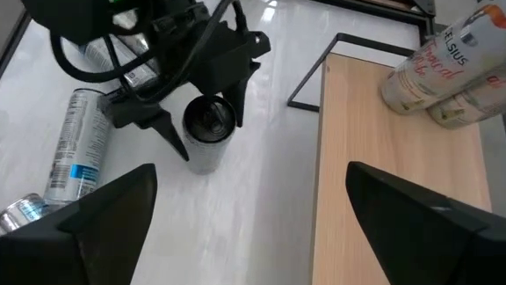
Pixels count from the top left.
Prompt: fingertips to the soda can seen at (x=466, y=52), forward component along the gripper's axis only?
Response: 14.8 centimetres

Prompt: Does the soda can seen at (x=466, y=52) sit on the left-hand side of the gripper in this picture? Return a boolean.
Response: false

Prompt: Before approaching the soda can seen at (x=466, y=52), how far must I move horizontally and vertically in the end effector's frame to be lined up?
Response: 18.8 centimetres to the right, 3.5 centimetres up

